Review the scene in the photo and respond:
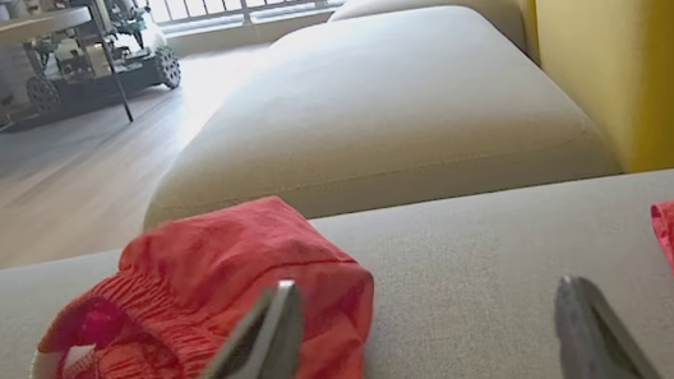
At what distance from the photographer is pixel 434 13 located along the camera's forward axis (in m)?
1.482

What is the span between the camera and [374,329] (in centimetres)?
34.0

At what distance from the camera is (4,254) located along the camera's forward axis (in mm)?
1658

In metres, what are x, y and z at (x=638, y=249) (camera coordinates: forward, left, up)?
(0.353, -0.176, -0.036)

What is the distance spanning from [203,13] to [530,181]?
3.898 meters

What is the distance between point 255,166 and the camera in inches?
30.25

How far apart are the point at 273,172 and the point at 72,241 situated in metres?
1.067

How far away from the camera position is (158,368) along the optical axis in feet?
0.867

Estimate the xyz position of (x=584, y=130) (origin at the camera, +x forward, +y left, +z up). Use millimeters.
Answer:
(711, -287, 67)

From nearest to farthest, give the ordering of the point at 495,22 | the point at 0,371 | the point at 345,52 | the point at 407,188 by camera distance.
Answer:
1. the point at 0,371
2. the point at 407,188
3. the point at 345,52
4. the point at 495,22

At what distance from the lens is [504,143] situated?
0.718m

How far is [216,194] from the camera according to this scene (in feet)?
2.484

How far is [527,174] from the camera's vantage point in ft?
2.314

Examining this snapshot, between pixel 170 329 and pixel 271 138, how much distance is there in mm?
561

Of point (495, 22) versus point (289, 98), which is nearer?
point (289, 98)

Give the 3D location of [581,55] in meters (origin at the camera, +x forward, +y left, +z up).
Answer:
(0.909, -0.363, 0.198)

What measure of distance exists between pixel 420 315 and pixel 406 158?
1.314ft

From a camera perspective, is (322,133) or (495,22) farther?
(495,22)

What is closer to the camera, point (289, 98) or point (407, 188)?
point (407, 188)

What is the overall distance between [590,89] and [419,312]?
0.631 meters

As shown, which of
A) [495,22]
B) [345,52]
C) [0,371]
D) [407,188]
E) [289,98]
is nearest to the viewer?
[0,371]

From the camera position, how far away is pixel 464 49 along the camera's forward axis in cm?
107.2

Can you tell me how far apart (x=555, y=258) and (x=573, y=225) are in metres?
0.044
